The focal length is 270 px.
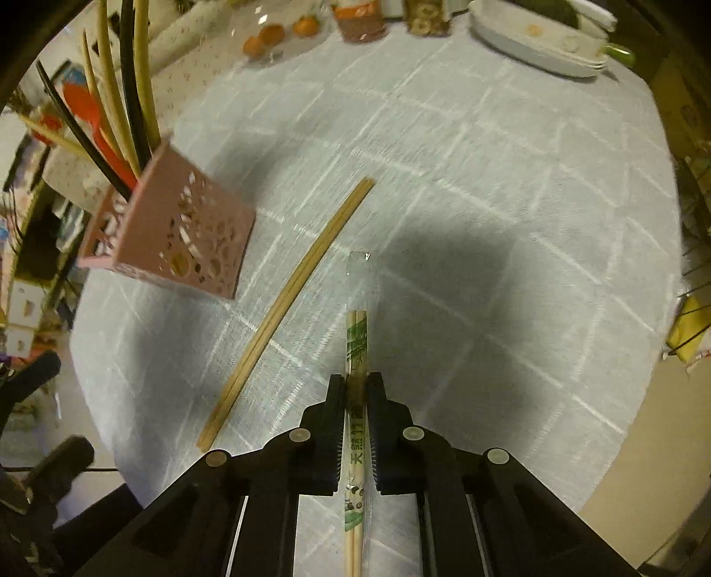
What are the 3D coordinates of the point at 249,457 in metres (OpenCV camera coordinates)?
(-0.034, 0.045, 0.072)

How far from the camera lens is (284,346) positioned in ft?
0.552

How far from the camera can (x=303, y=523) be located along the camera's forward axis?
5.74 inches

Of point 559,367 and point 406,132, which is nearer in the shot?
point 559,367

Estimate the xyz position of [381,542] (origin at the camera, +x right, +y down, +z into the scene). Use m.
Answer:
(0.016, 0.151, 0.132)

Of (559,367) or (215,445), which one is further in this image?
(215,445)

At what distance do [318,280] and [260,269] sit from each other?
0.154ft

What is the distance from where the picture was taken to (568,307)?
0.423 feet

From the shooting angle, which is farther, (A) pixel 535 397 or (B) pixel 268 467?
(A) pixel 535 397

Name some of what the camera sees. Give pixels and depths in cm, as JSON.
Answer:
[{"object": "cloth", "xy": [510, 187], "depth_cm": 14.8}]

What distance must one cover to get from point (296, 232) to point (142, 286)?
0.615 ft

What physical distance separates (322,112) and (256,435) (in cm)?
26.7

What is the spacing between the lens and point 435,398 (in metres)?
0.142

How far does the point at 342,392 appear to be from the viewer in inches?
4.31

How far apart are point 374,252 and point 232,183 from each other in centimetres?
15.0

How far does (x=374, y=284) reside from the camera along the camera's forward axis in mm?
160

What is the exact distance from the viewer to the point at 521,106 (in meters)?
0.151

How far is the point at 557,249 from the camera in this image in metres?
0.135
